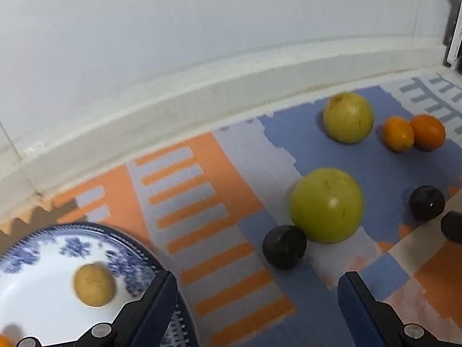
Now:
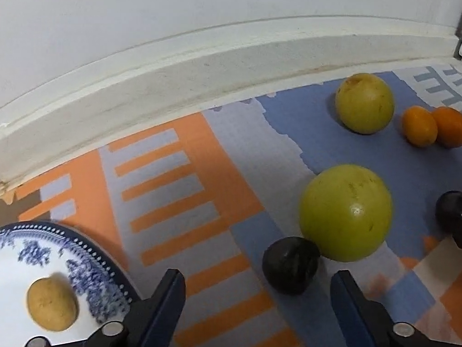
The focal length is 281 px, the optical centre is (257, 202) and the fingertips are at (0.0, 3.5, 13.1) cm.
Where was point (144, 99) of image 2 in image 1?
[162, 122]
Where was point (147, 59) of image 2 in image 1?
[163, 88]
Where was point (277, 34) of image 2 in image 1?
[273, 61]
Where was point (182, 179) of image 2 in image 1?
[198, 187]
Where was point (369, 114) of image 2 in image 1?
[351, 126]
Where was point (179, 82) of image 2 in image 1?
[192, 106]
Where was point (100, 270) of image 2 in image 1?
[136, 256]
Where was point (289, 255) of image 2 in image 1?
[281, 239]
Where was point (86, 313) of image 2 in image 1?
[122, 290]
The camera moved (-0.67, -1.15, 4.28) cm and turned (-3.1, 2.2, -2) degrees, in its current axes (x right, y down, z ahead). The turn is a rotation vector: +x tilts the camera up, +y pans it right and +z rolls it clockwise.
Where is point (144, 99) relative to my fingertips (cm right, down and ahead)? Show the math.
Same point in image 1: (162, 122)
Lens distortion: too large to triangulate
Depth ≈ 20.8 cm
Right of the camera ≈ -9.4 cm
Down from the camera ≈ -8.5 cm
From the fingertips = (right, down, depth) - fingertips = (-9.4, -8.5, 20.8) - (0.0, 3.5, 13.1) = (-9.4, -12.0, 7.7) cm
Between the fingers? no
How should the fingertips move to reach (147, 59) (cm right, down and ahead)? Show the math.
Same point in image 1: (163, 88)
Lens distortion: too large to triangulate
Depth ≈ 19.5 cm
Right of the camera ≈ -9.0 cm
Down from the camera ≈ -11.7 cm
From the fingertips = (right, down, depth) - fingertips = (-9.0, -11.7, 19.5) - (0.0, 3.5, 13.1) = (-9.0, -15.2, 6.4) cm
Between the fingers? no
